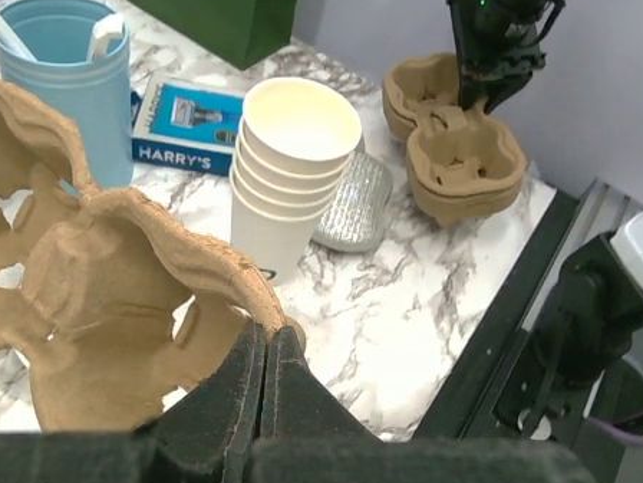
(1) Pixel [105, 266] and pixel [226, 411]: which of them is farther from the lens? Use a full sentence.
Solution: Of pixel [105, 266] and pixel [226, 411], the one farther from the camera is pixel [105, 266].
(2) Find a carrier. Give the pixel, then the depth in centimeters. Write skip for anything that's not in the picture.
Solution: [76, 256], 19 cm
